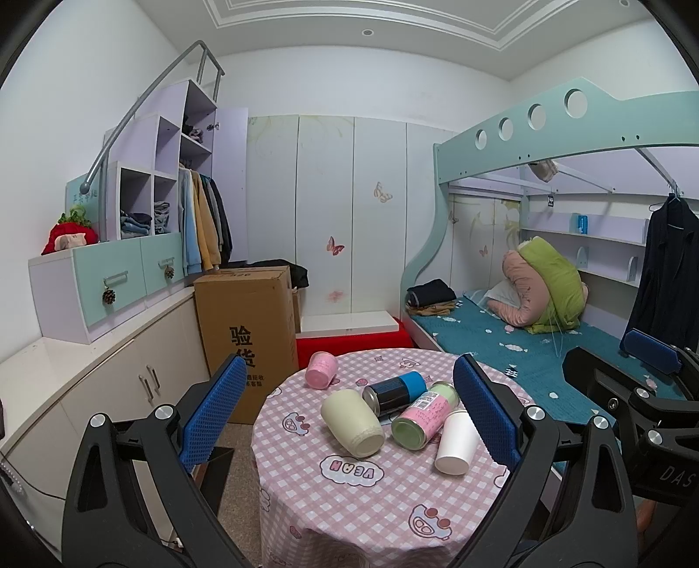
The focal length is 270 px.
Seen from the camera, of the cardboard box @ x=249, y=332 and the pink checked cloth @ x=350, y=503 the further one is the cardboard box.
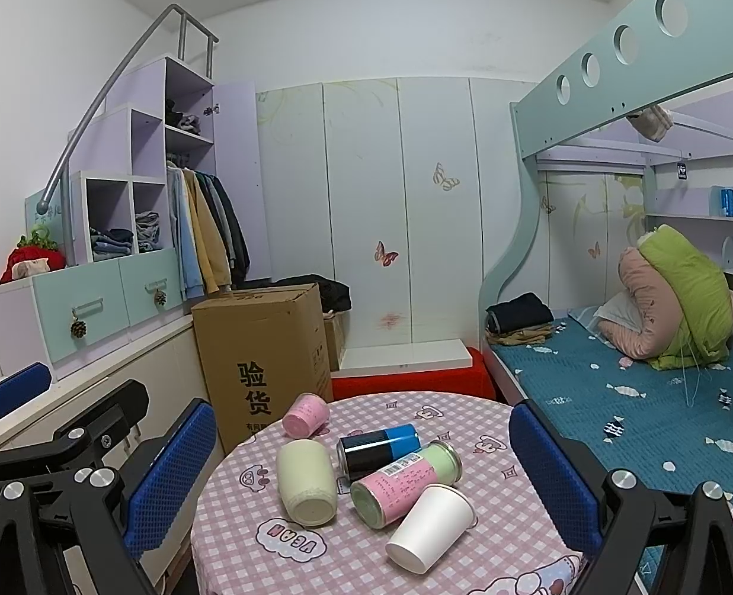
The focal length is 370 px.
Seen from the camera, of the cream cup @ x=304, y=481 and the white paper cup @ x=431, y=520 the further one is the cream cup.
